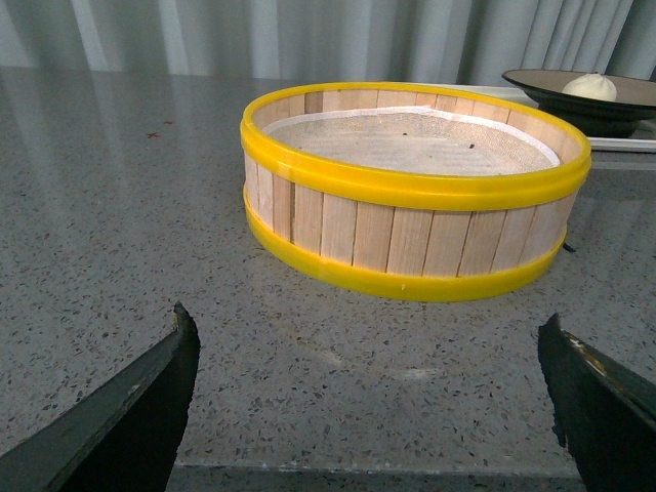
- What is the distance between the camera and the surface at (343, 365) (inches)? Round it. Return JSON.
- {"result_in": 7}
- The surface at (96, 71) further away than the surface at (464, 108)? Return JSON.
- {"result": true}
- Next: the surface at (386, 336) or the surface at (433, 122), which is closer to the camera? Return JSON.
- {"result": "surface at (386, 336)"}
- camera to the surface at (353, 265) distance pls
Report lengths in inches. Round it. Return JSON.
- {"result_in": 8}
